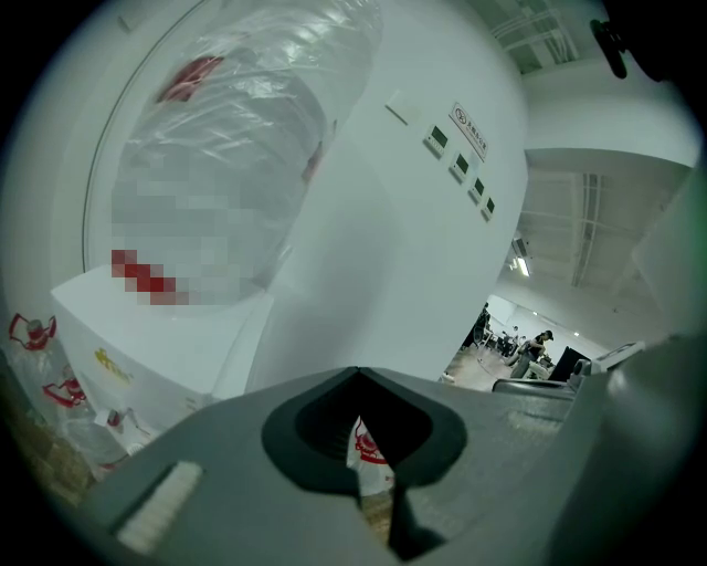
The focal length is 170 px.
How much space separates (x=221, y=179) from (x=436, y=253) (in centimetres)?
55.3

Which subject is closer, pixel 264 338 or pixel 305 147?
pixel 305 147

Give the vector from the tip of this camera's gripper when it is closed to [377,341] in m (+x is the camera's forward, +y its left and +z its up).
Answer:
(0.422, -0.063, -0.129)

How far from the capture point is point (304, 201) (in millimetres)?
326

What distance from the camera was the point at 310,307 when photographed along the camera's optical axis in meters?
0.410

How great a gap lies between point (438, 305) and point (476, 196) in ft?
1.463

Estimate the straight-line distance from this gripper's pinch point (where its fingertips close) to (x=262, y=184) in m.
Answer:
0.174

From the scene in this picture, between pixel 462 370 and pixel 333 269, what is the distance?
400.8cm

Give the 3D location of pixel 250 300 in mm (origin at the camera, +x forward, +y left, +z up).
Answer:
(220, 154, -21)

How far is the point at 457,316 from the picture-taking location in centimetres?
67.7

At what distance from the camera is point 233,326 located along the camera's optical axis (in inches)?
6.13

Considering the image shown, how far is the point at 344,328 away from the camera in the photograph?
0.468 meters

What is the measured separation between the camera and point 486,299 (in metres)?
0.749

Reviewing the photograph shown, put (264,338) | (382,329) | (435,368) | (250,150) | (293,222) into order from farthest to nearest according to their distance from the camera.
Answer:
(435,368) → (382,329) → (264,338) → (293,222) → (250,150)

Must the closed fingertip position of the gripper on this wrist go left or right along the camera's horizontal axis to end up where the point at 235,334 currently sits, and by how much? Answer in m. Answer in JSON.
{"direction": "left", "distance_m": 0.134}

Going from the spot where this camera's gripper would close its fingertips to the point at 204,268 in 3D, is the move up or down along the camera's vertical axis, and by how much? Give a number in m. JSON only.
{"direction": "up", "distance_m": 0.071}

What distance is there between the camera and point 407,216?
425 mm

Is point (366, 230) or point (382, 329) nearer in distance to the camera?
point (366, 230)

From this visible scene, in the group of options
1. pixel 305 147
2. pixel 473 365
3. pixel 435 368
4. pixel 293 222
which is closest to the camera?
pixel 305 147

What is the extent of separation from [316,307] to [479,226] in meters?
0.678

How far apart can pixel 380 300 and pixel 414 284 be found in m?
0.128

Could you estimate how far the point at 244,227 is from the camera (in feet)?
0.467

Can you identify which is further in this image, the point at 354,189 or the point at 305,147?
the point at 354,189

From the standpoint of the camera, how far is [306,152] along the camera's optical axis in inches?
5.82

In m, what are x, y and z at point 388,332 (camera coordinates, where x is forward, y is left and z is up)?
(0.537, -0.109, -0.155)

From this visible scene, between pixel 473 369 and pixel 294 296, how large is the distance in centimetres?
430.2

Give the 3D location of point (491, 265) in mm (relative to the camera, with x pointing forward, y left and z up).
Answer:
(669, -649, 95)
